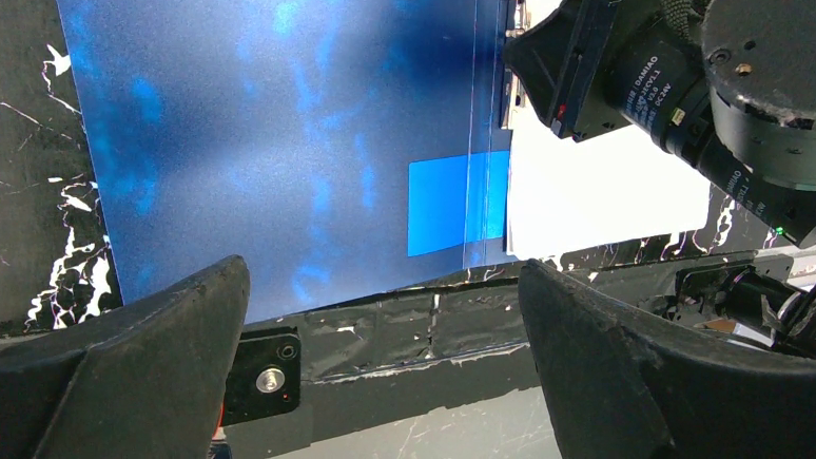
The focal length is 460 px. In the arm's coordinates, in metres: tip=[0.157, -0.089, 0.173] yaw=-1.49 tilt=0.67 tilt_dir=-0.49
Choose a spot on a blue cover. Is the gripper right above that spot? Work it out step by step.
Blue cover: pixel (290, 74)
Going straight down, the gripper lands at: (285, 163)
Error right in the picture ≈ 0.006 m
Error up in the picture ≈ 0.054 m
Picture right, in the arm's axes = (cos(yaw), sin(yaw)) = (cos(-1.49), sin(-1.49)) = (0.081, -0.997)
Picture up, in the arm's axes = (-sin(yaw), cos(yaw)) = (0.997, 0.081)
Move = error right × picture right + error up × picture up = 0.006 × (0.081, -0.997) + 0.054 × (0.997, 0.081) = (0.054, -0.002) m
Goal = tip + move = (0.157, -0.089) + (0.054, -0.002) = (0.211, -0.091) m
Length of the move = √(0.054² + (-0.002)²) = 0.054 m
Lined up (within 0.02 m)? 0.054 ≥ 0.02, so no
